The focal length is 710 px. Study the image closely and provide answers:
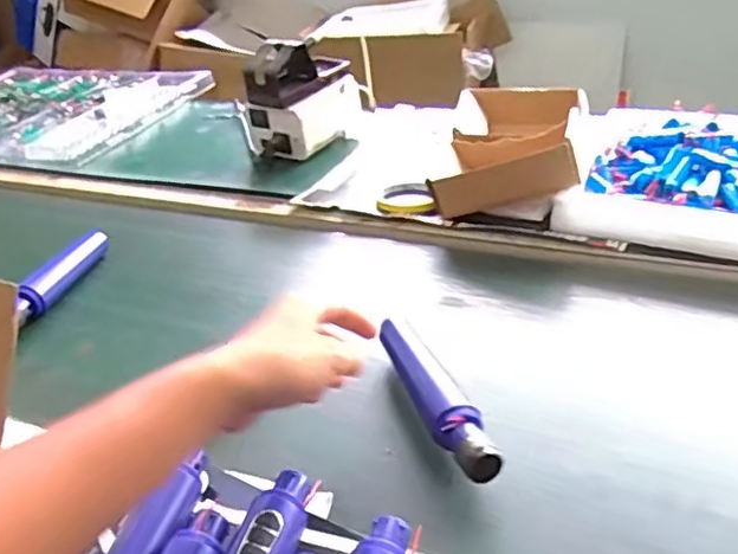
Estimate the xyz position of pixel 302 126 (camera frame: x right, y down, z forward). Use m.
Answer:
(-0.095, -0.213, 0.999)

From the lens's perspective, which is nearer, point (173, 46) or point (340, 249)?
point (340, 249)

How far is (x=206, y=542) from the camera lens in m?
0.452

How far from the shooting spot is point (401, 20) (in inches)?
79.10

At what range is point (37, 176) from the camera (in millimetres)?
1076

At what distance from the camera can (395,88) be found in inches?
80.10

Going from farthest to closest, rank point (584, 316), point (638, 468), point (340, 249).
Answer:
point (340, 249)
point (584, 316)
point (638, 468)

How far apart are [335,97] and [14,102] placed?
2.405 feet

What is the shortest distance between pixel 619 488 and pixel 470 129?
0.606 m

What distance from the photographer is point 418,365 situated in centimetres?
57.2

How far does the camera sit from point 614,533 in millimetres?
478

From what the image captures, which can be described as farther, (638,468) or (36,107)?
(36,107)

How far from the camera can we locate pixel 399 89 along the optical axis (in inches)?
80.27

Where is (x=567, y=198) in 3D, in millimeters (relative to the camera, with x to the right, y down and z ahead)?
(214, -85, 784)

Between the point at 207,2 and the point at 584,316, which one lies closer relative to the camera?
the point at 584,316

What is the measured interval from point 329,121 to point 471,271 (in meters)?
0.392

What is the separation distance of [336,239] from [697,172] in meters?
0.400

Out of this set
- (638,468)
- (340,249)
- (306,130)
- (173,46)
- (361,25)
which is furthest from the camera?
(173,46)

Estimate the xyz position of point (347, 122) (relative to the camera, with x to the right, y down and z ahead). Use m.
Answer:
(-0.034, -0.234, 1.076)

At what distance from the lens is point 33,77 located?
148.9 centimetres

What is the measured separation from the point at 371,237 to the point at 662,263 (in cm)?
31.3

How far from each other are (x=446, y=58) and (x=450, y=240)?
136.0cm

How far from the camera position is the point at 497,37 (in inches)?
87.42
